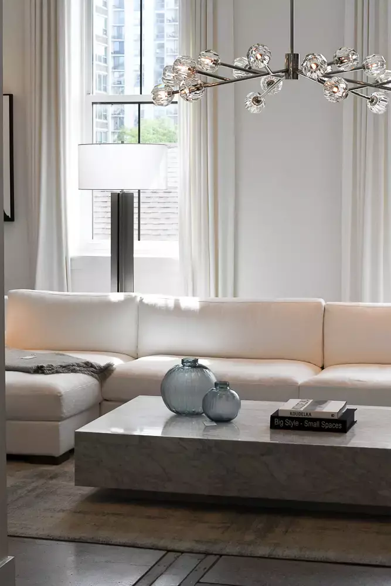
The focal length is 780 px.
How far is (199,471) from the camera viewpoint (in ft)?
9.60

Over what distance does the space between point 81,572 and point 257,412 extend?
1.15m

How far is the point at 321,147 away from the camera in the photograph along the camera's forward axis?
5.18 meters

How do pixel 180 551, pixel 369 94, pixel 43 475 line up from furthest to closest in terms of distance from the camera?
pixel 369 94 → pixel 43 475 → pixel 180 551

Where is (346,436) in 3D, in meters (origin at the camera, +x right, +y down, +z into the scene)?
(0.56, 0.54, 2.91)

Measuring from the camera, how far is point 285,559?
2.47 meters

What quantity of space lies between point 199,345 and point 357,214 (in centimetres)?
141

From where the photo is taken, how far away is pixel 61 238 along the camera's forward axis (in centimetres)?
549

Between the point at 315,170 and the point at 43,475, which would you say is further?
the point at 315,170

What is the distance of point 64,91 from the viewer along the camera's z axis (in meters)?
5.46

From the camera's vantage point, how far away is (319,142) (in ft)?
17.0

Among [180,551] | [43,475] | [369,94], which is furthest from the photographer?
[369,94]

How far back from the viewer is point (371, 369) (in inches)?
159

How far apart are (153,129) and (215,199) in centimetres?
77

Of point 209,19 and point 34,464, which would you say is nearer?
point 34,464

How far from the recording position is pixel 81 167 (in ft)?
15.3

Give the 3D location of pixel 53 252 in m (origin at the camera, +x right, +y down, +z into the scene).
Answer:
(-1.01, -0.28, 5.54)

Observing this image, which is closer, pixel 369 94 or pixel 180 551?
pixel 180 551

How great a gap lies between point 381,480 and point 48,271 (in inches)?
132

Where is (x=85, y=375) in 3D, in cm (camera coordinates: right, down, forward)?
(-55, 41, 391)

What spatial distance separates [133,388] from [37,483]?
82cm

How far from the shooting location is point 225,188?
17.3 ft

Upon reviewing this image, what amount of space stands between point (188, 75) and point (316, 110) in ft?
7.76
